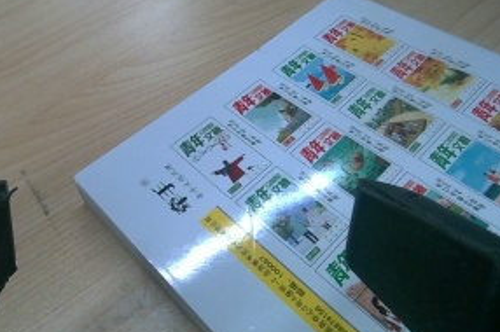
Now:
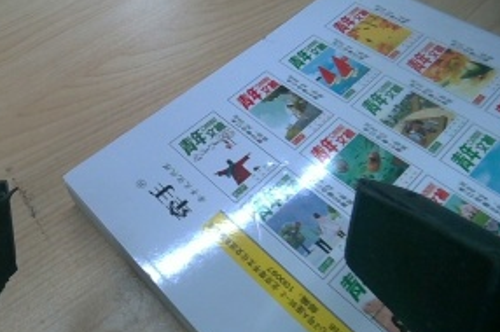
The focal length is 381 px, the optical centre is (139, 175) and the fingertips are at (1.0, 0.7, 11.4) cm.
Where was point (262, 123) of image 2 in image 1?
[256, 127]
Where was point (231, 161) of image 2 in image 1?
[227, 162]
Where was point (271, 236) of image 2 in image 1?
[264, 229]
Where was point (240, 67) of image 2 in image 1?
[236, 76]
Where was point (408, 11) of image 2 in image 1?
[392, 23]
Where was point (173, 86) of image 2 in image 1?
[175, 94]
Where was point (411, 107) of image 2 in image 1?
[394, 111]
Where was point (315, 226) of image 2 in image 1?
[303, 219]
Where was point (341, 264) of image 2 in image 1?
[327, 254]
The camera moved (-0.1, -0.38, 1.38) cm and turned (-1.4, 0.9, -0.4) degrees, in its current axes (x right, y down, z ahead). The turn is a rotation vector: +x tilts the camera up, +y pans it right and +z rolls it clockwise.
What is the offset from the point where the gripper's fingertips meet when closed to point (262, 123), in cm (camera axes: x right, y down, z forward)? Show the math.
In image 1: (256, 127)
Lens distortion: small
Corrected for the turn = (256, 127) rotated by (1.4, -0.9, 0.4) degrees = (250, 119)
Parallax in x = 250 − 262 = -12 px
Pixels from centre = 250 − 139 = 111 px
Depth = (focal length × move right − pixels from centre × move ahead) ÷ parallax = (381 × (-0.1) − 111 × 1.38) ÷ (-12) = (-38.1 − 153.18) ÷ (-12) = -191.28 ÷ (-12) = 15.9 cm
Right of the camera = (x − centre x) × depth ÷ focal length = (262 − 139) × 15.9 ÷ 381 = 5.1 cm
Down from the camera = (y − centre y) × depth ÷ focal length = (123 − 175) × 15.9 ÷ 381 = -2.2 cm
Offset = (right, down, depth) − fingertips = (5.1, -2.2, 15.9) − (1.0, 0.7, 11.4) = (4.1, -2.9, 4.5) cm
Between the fingers? no
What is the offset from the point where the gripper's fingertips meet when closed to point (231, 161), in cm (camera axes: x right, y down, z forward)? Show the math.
In image 1: (227, 162)
Lens distortion: small
Corrected for the turn = (227, 162) rotated by (1.4, -0.9, 0.4) degrees = (221, 153)
Parallax in x = 221 − 231 = -10 px
Pixels from centre = 221 − 139 = 82 px
Depth = (focal length × move right − pixels from centre × move ahead) ÷ parallax = (381 × (-0.1) − 82 × 1.38) ÷ (-10) = (-38.1 − 113.16) ÷ (-10) = -151.26 ÷ (-10) = 15.1 cm
Right of the camera = (x − centre x) × depth ÷ focal length = (231 − 139) × 15.1 ÷ 381 = 3.6 cm
Down from the camera = (y − centre y) × depth ÷ focal length = (161 − 175) × 15.1 ÷ 381 = -0.6 cm
Offset = (right, down, depth) − fingertips = (3.6, -0.6, 15.1) − (1.0, 0.7, 11.4) = (2.6, -1.3, 3.7) cm
Between the fingers? no
